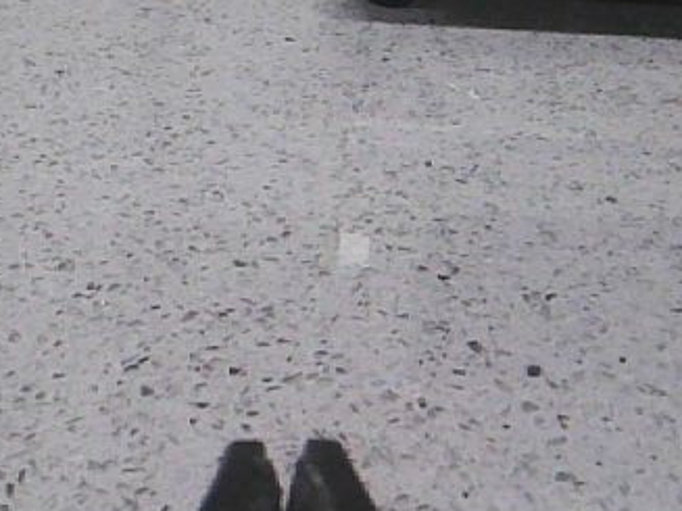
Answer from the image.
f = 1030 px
Guess how far the spot at pixel (637,430) is from the lens. Report lengths in cm. A rough figure will do. Don't use digits.
Nineteen centimetres.
What's the camera depth reading for the spot at pixel (374,311), in cm? A rough figure will do. Don't use digits.
Twenty-one centimetres.
Please compare the spot at pixel (17,482) and the spot at pixel (580,391) and say which is nearer to the camera.
The spot at pixel (17,482).
what is distance of the spot at pixel (455,42) to the camera
Report lengths in cm. A rough figure will do. Don't use digits.
Thirty-two centimetres.
